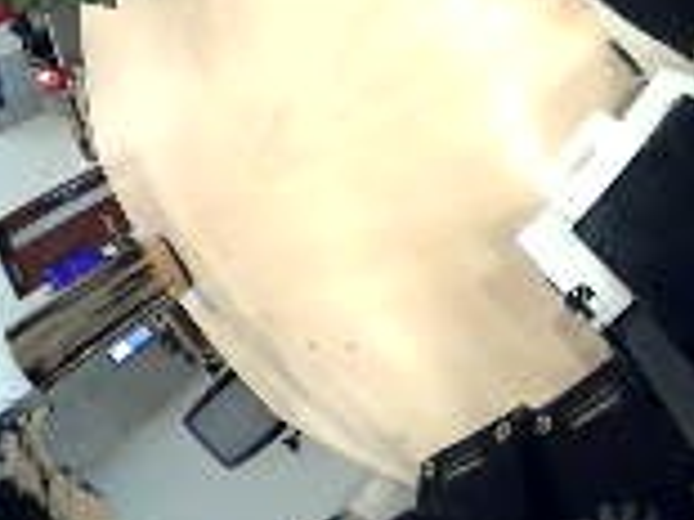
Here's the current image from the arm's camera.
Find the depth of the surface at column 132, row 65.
around 0.243 m
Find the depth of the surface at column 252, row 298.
around 0.316 m
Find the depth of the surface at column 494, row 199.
around 0.093 m
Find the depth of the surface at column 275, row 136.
around 0.147 m
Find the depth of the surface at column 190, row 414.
around 1.890 m
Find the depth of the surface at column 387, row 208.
around 0.126 m
